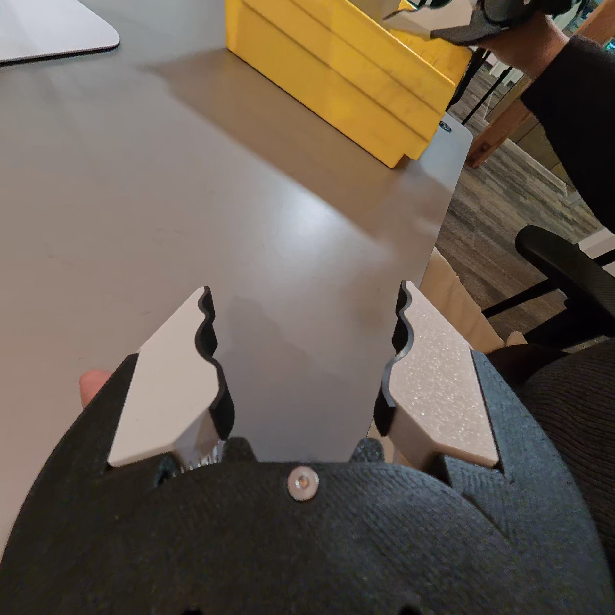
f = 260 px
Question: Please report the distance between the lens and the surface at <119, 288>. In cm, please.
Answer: 15.7 cm.

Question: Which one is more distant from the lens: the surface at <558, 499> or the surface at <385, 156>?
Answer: The surface at <385, 156>.

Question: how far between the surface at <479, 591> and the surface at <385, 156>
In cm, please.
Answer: 39.6 cm.

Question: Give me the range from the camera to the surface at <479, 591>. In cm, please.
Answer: 3.8 cm.

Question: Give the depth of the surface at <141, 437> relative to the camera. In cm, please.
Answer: 6.2 cm.

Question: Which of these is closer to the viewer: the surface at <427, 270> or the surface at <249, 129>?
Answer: The surface at <249, 129>.

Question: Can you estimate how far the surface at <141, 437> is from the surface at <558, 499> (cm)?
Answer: 9.1 cm.

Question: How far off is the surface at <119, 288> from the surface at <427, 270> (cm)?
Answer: 35.5 cm.

